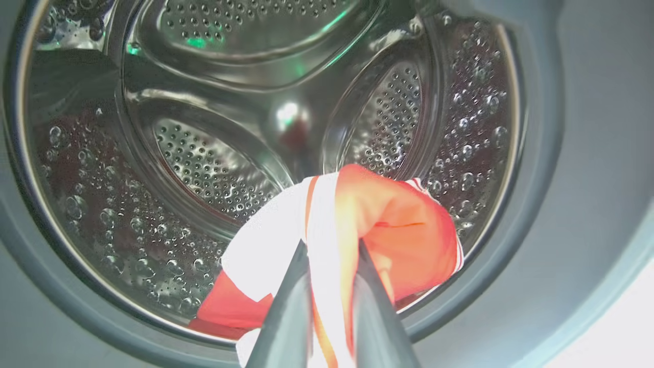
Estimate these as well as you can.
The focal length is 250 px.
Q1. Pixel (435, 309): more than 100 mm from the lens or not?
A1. yep

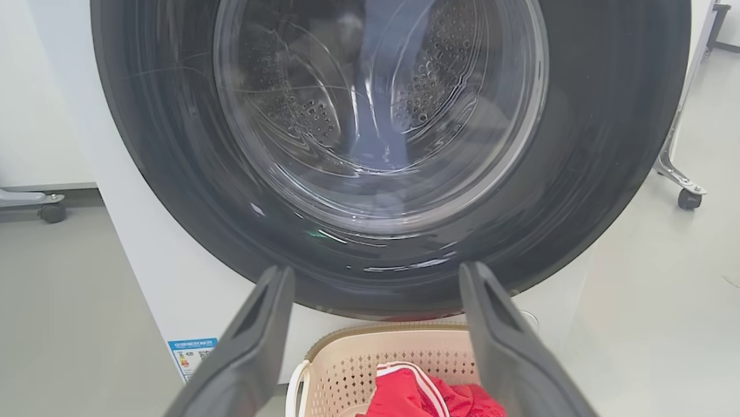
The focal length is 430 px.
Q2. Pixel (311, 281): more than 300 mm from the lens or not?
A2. yep

